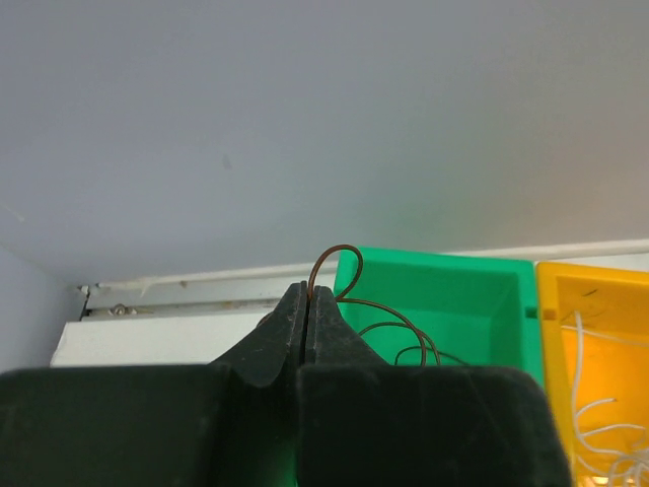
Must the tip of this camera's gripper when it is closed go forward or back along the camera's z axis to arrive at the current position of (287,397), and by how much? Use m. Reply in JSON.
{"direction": "back", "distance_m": 0.097}

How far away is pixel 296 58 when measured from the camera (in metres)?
0.185

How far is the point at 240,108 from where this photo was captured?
210 mm

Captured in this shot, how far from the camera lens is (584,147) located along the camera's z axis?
234mm

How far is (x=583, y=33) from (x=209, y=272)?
1.050 feet

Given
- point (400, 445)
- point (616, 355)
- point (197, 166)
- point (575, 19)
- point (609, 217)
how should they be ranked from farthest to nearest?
point (609, 217) > point (616, 355) > point (197, 166) > point (575, 19) > point (400, 445)

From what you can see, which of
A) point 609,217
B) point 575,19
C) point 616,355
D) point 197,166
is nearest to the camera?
point 575,19

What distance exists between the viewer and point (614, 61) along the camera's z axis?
0.608 ft

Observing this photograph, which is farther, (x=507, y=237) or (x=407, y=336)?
(x=507, y=237)

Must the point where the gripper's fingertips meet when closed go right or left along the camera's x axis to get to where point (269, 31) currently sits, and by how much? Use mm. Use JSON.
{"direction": "left", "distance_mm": 20}

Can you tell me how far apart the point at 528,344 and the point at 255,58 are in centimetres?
20.2

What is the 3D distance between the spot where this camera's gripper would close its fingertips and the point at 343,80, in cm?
11.0

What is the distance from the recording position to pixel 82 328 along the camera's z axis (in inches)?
13.72

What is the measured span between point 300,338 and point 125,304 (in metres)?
0.339

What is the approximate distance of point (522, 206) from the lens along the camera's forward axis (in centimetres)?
28.4

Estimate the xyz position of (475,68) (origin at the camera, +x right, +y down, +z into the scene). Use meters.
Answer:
(0.071, -0.087, 0.189)

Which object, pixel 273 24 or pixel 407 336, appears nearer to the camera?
pixel 273 24

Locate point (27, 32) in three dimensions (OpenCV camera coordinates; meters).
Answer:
(-0.132, -0.095, 0.173)

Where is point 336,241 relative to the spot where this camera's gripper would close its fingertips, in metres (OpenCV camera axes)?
(0.013, -0.022, 0.177)

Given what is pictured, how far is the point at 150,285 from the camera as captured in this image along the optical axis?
37.9 centimetres

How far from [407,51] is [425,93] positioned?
0.027m

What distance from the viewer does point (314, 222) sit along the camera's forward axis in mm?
303

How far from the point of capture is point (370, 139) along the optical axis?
0.754ft

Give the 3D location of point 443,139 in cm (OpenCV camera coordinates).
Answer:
(6.7, -6.3, 22.9)

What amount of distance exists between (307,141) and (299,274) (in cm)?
15.1

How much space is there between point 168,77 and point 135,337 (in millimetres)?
231
